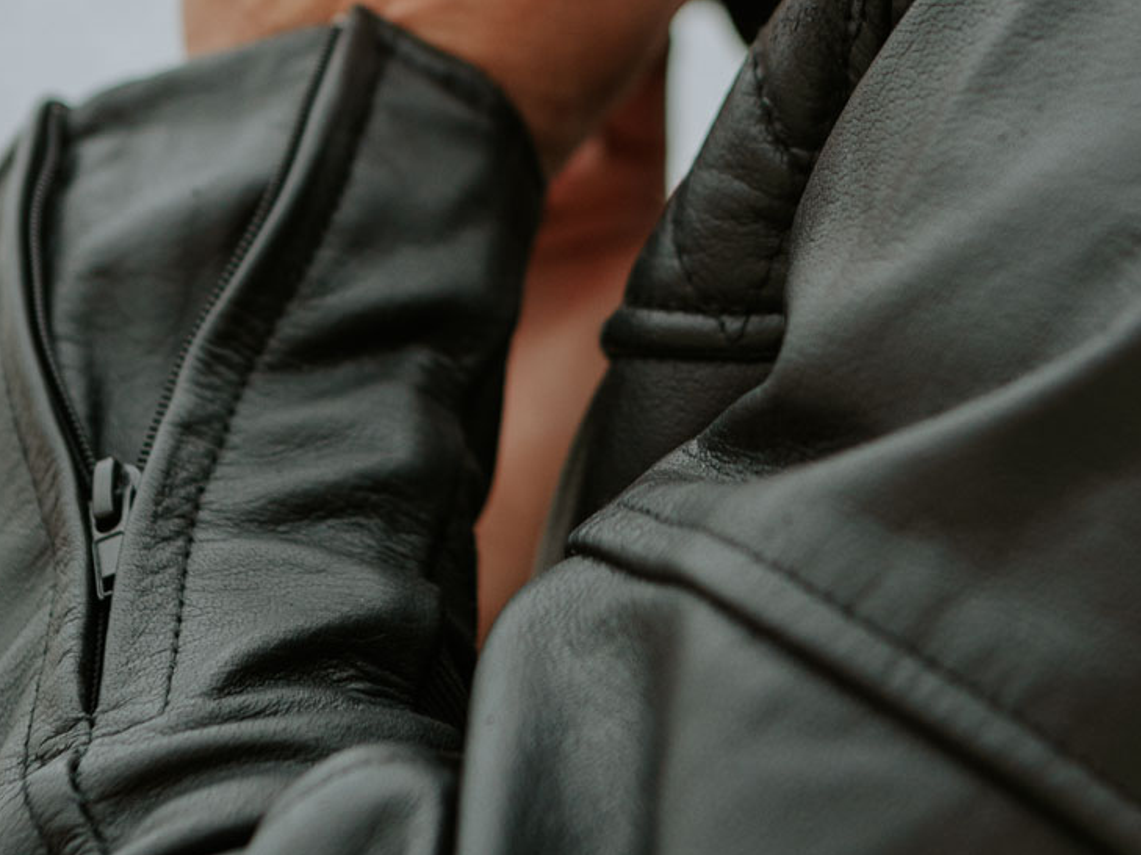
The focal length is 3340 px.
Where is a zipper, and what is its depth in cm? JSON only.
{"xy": [88, 470], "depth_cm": 44.5}
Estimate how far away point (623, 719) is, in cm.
38.7
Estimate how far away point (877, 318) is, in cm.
39.0
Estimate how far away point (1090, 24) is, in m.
0.392
